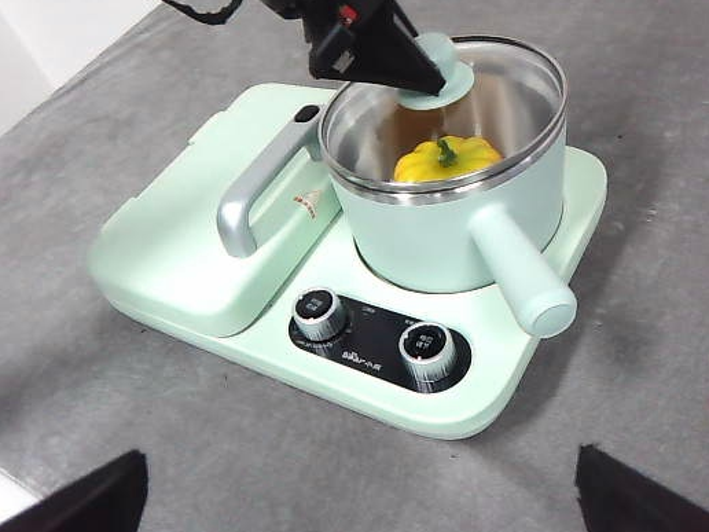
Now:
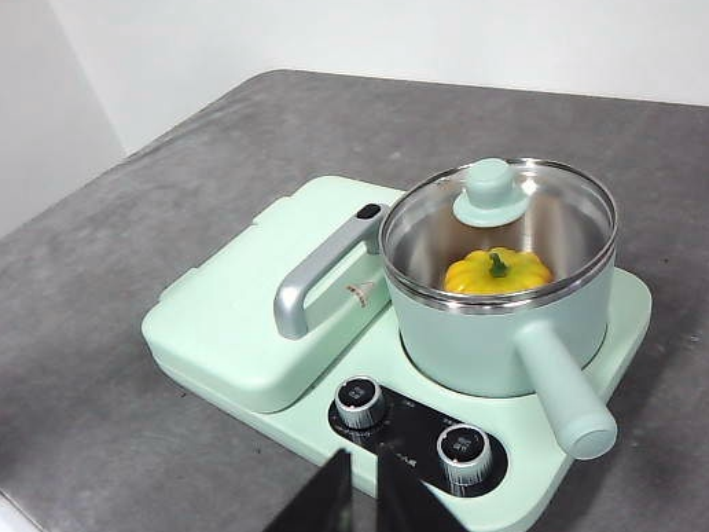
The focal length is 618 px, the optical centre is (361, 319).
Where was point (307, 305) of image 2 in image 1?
[252, 221]
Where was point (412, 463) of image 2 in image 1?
[377, 367]
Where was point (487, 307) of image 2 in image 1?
[438, 194]
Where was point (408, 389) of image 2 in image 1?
[367, 295]
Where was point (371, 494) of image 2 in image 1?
[340, 403]
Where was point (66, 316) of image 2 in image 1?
[10, 266]
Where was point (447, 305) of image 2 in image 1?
[398, 198]
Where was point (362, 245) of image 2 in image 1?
[304, 151]
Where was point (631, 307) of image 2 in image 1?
[586, 185]
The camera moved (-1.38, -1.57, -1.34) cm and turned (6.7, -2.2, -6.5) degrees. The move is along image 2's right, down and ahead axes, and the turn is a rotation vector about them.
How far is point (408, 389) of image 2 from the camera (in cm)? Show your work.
Same point in image 1: (367, 295)
Lens distortion: small
Corrected for the turn = (367, 295) rotated by (-6.7, 2.2, 6.5) degrees = (389, 369)
Disparity in y = 369 - 389 = -20 px
Pixels from centre = 369 - 319 = 50 px
Depth = (focal length · move down - pixels from centre · move ahead) / disparity = (618 · (-1.57) - 50 · (-1.34)) / (-20) = (-970.26 - (-67)) / (-20) = -903.26 / (-20) = 45.2 cm
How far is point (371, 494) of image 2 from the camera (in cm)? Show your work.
Same point in image 1: (340, 403)
Lens distortion: small
Corrected for the turn = (340, 403) rotated by (-6.7, 2.2, 6.5) degrees = (350, 476)
Disparity in x = 350 - 371 = -21 px
Pixels from centre = 350 - 361 = -11 px
Depth = (focal length · move right - pixels from centre · move ahead) / disparity = (618 · (-1.38) - (-11) · (-1.34)) / (-21) = (-852.84 - 14.74) / (-21) = -867.58 / (-21) = 41.3 cm
